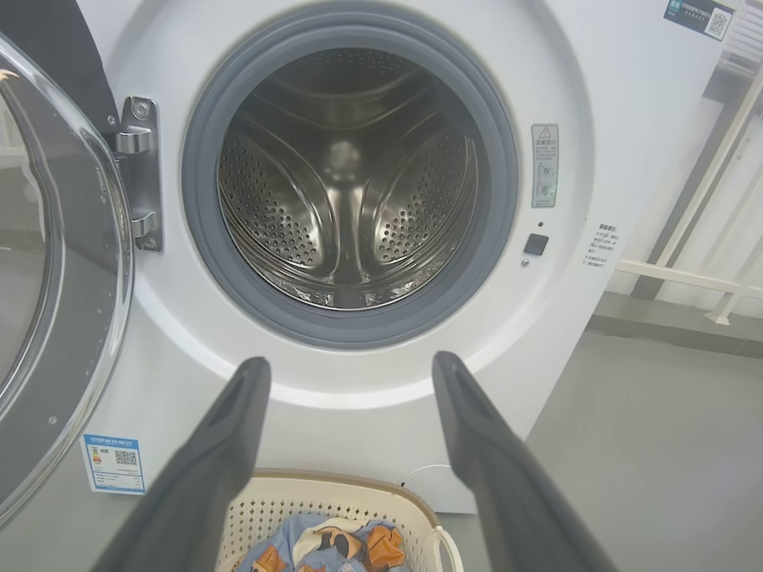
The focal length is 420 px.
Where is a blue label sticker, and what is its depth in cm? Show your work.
Pixel: (115, 467)
Edge pixels: (85, 463), (141, 463)
Apparent size = 141 - 85 = 56 px
Actual size: about 7.1 cm
Distance = focal length * actual size / apparent size = 420 * 7.1 / 56 = 53.2 cm
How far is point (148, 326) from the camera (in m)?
0.42
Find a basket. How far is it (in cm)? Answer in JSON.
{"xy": [282, 492], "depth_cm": 50.2}
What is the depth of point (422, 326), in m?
0.47
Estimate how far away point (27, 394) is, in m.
0.28
